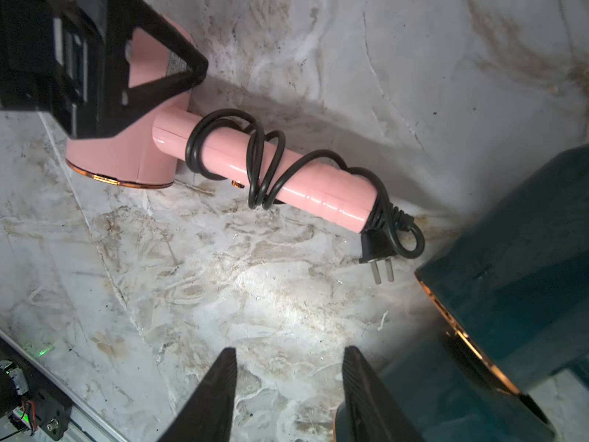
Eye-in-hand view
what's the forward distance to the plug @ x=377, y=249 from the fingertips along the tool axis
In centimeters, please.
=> Approx. 7.9cm
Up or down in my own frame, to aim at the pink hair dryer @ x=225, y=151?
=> Up
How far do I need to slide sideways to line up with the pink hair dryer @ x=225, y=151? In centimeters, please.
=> Left: 4.4cm
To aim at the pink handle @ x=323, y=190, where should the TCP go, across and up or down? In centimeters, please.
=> Right: 1.9cm, then up: 3.4cm
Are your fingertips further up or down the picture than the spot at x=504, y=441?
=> Up
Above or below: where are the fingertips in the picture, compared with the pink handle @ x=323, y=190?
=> Below
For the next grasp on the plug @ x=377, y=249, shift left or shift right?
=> Right
